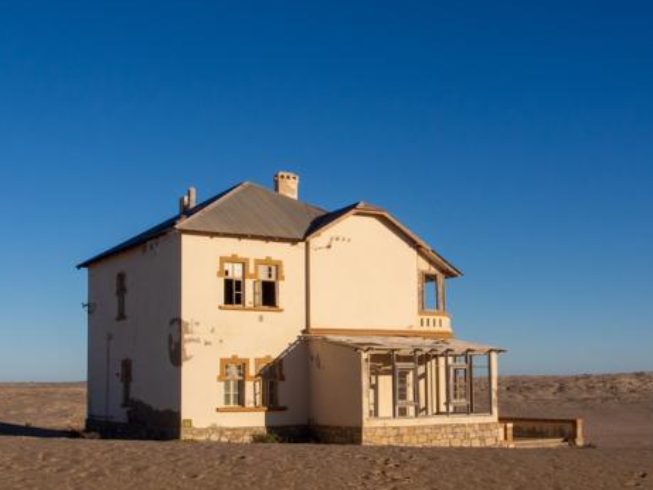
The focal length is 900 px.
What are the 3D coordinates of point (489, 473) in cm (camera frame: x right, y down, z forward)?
(337, 473, 1865)

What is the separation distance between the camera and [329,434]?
2705cm

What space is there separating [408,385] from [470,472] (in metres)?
11.0

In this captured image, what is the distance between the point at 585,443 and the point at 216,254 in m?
15.1

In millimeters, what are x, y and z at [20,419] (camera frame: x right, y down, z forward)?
(-15482, 8855, 45506)

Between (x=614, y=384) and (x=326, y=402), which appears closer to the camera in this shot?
(x=326, y=402)

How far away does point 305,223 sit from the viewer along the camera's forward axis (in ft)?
97.3

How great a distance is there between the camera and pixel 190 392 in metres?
26.1

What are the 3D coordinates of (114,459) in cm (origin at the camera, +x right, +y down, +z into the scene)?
(-450, 454, 1905)

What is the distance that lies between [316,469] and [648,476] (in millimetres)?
6959

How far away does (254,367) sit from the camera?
27296mm

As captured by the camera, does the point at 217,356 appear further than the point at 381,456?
Yes

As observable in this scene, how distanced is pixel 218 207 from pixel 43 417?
2426cm

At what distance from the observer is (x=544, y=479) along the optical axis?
1831 centimetres

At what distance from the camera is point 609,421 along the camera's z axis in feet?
161

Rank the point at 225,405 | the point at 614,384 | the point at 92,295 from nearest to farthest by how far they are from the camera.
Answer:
1. the point at 225,405
2. the point at 92,295
3. the point at 614,384

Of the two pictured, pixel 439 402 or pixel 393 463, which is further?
pixel 439 402

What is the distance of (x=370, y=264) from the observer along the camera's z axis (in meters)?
29.8

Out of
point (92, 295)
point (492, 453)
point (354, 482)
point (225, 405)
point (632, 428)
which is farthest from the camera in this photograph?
point (632, 428)

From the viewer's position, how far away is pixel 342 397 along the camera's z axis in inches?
1050

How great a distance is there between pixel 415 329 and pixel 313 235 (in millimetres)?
4942

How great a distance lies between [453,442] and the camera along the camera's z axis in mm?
27118

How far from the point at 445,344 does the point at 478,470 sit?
32.7 feet
